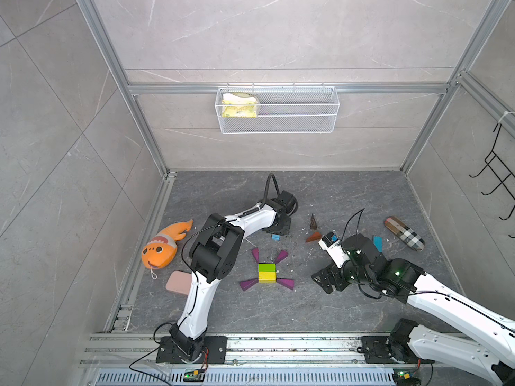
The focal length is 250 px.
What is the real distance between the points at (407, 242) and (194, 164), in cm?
99.8
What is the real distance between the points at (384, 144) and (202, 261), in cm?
97.1
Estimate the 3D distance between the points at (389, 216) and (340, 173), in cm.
30.0
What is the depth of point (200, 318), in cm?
62.9
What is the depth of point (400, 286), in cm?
52.0
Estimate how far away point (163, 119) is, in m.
1.060
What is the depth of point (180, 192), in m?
1.153
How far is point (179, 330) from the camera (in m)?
0.646
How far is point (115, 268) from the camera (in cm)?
89.9
